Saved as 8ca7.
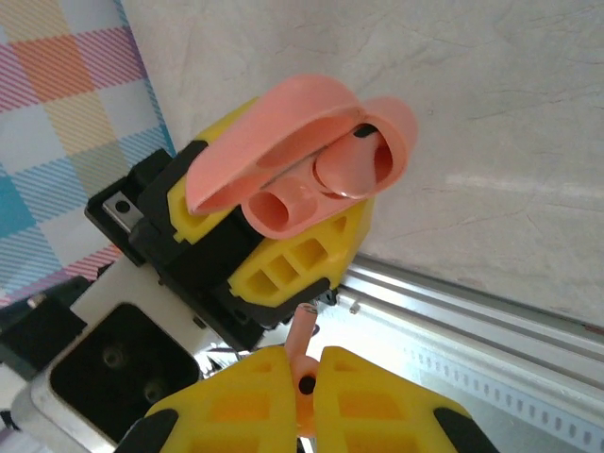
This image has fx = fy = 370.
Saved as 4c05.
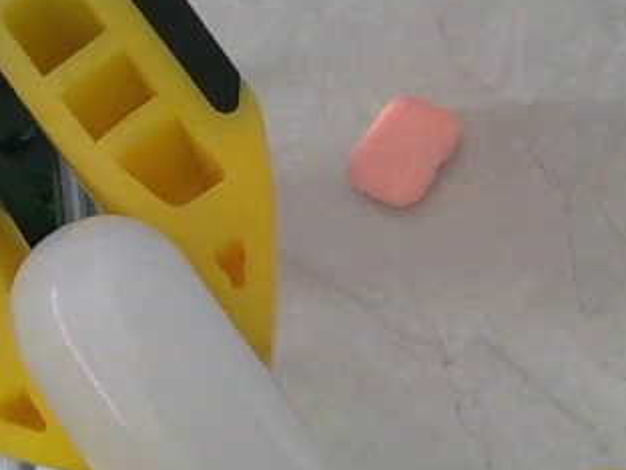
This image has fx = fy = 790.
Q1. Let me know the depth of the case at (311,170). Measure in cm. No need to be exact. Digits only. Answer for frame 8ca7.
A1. 10

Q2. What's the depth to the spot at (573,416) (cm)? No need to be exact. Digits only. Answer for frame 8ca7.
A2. 33

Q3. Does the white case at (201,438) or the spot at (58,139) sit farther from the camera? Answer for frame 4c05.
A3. spot at (58,139)

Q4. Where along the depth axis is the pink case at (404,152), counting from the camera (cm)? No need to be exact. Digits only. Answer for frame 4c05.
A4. 41

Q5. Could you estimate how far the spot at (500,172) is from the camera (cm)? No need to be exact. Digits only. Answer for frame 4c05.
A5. 40

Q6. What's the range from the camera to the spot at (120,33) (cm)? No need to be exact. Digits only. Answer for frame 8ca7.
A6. 64

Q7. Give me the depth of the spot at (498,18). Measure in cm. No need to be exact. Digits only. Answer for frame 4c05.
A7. 45

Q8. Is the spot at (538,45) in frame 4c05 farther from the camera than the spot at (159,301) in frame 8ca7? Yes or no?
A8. Yes

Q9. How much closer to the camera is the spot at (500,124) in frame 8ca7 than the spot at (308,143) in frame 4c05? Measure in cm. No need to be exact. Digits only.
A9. 18

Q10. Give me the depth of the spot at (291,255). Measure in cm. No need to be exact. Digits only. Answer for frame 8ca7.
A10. 13

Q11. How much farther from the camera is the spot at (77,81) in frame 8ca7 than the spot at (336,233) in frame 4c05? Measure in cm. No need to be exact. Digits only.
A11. 20

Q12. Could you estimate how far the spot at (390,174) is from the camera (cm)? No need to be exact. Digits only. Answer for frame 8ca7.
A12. 10

